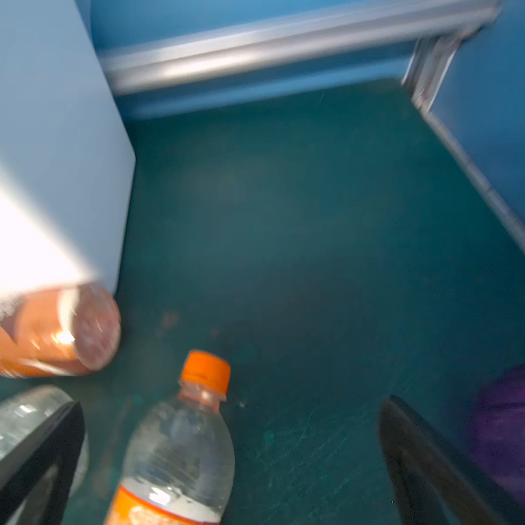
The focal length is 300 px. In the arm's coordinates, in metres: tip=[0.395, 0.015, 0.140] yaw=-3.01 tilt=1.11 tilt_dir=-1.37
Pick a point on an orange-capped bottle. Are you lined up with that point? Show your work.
Orange-capped bottle: pixel (173, 489)
Where the gripper would land if it went straight down: (244, 450)
Gap right in the picture: about -0.033 m
Gap up in the picture: about -0.018 m
Picture right, in the arm's axes = (cos(yaw), sin(yaw)) = (cos(-3.01), sin(-3.01)) = (-0.991, -0.131)
Picture up, in the arm's axes = (-sin(yaw), cos(yaw)) = (0.131, -0.991)
Move = gap right * picture right + gap up * picture up = -0.033 * (-0.991, -0.131) + (-0.018) * (0.131, -0.991) = (0.030, 0.022) m
New position = tip + move = (0.395, 0.015) + (0.030, 0.022) = (0.425, 0.037) m
Distance to move = sqrt(0.030^2 + 0.022^2) = 0.037 m
Lined up (within 0.02 m)? 0.037 >= 0.02, so no
